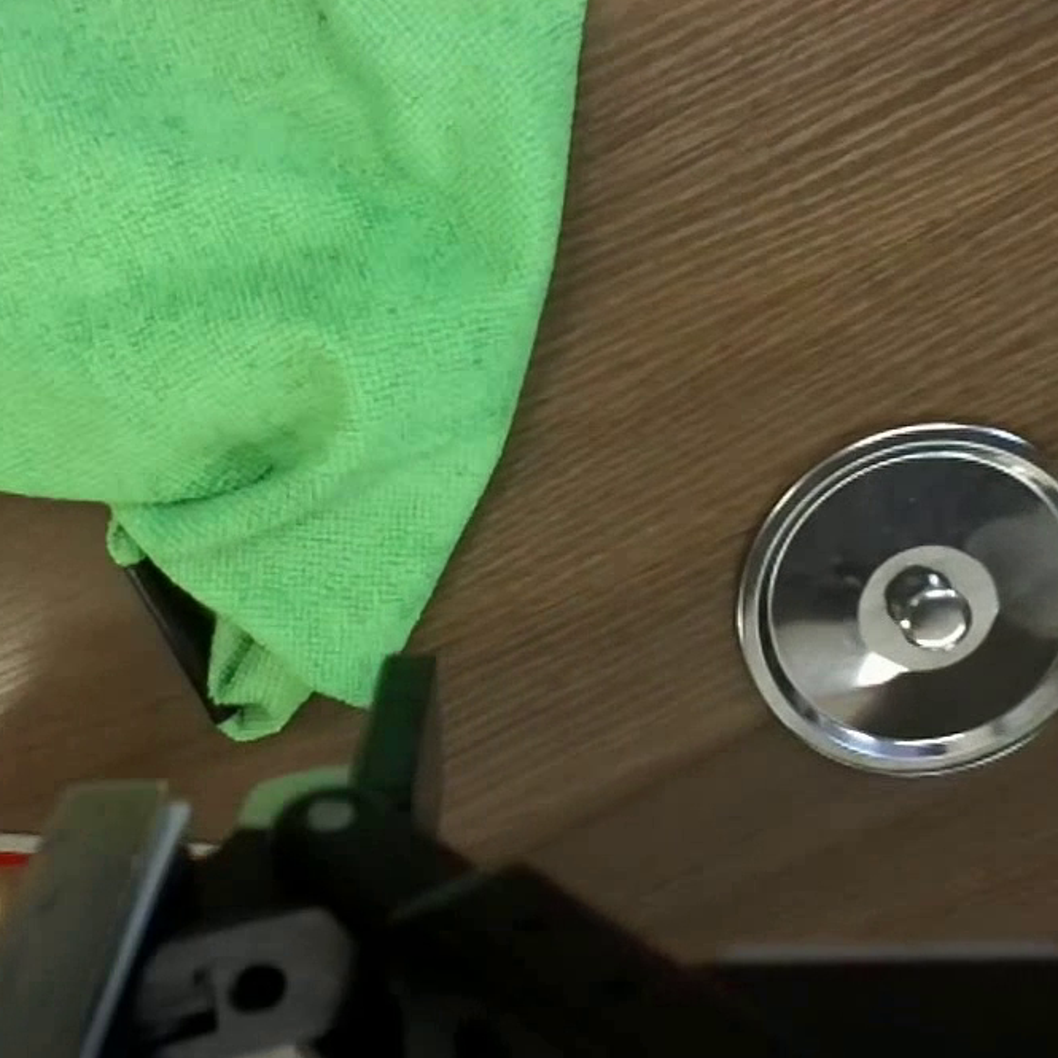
Q1. If this photo were rotated 90 degrees clockwise, would the green cloth at (136, 225) end up nearer the bottom or top?
A1. top

Q2. Relative to the green cloth at (136, 225), is the camera's pointing error a leftward one?
A2. no

